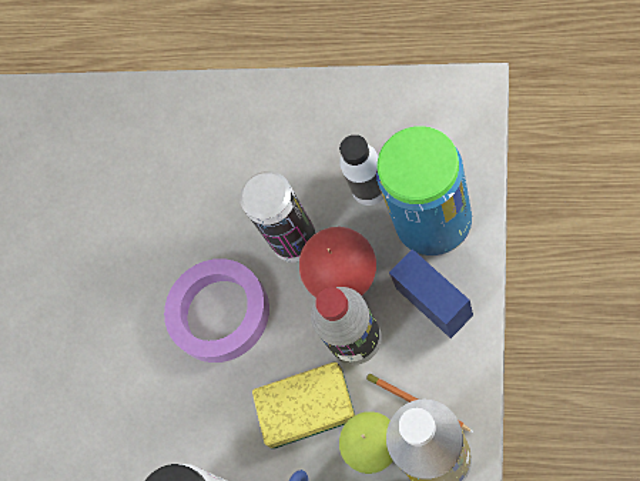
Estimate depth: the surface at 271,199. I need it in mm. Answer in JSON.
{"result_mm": 977}
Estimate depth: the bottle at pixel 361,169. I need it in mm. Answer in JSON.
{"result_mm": 1024}
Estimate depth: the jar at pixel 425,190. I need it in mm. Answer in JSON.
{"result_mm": 924}
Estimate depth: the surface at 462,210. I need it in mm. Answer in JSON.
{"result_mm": 991}
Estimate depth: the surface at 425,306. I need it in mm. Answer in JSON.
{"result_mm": 986}
